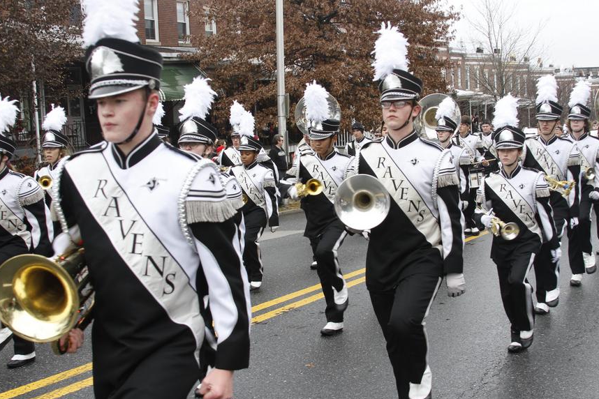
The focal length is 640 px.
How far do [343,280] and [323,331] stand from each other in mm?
591

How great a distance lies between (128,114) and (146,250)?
0.57 meters

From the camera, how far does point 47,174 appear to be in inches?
379

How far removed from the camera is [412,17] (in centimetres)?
2283

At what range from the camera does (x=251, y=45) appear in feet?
72.6

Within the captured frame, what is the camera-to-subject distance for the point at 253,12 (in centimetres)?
2196

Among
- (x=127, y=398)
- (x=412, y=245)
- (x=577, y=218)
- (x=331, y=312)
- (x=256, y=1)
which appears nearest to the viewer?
(x=127, y=398)

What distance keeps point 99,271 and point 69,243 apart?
0.22m

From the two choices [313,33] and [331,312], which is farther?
[313,33]

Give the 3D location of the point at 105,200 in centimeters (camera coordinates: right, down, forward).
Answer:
(-83, 0, 276)

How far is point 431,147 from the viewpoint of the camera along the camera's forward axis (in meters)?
4.54

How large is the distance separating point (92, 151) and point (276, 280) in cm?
623

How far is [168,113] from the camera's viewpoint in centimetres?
2814

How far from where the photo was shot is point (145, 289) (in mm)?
2692

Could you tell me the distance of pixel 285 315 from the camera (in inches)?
283

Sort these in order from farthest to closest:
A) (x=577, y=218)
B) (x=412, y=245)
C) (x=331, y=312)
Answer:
(x=577, y=218) → (x=331, y=312) → (x=412, y=245)

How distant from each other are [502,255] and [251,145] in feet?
13.3

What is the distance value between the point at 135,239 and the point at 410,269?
2.22 metres

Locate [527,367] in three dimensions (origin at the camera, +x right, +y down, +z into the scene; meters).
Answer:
(1.93, 1.43, 5.43)

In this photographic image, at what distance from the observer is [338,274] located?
6686mm

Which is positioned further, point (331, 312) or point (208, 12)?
point (208, 12)

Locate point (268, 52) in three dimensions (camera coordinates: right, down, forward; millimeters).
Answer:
(-1062, -5026, 21968)

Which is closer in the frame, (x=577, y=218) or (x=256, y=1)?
(x=577, y=218)
